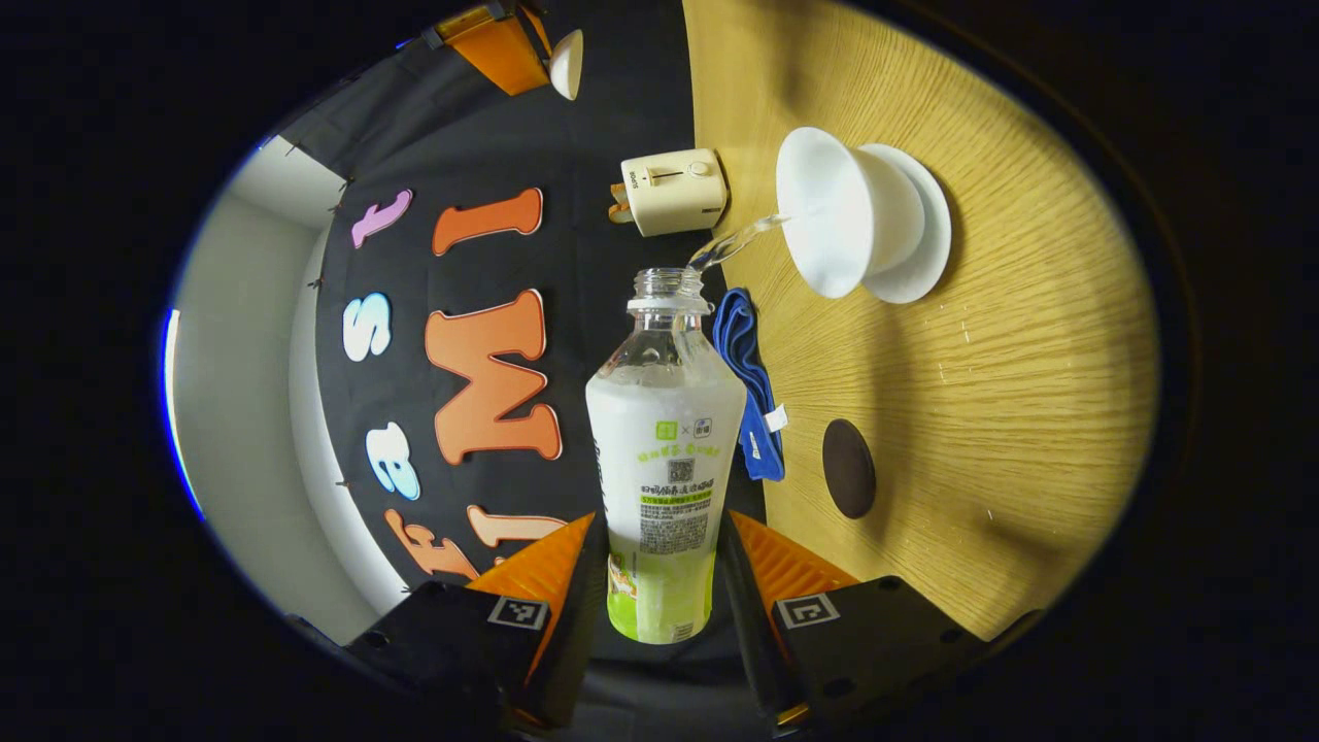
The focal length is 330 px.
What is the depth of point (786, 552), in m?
0.098
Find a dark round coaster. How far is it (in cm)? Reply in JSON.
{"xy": [849, 465], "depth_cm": 22.3}
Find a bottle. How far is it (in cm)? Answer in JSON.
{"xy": [666, 393], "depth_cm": 9.3}
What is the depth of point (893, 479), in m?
0.157
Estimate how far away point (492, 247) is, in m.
0.637
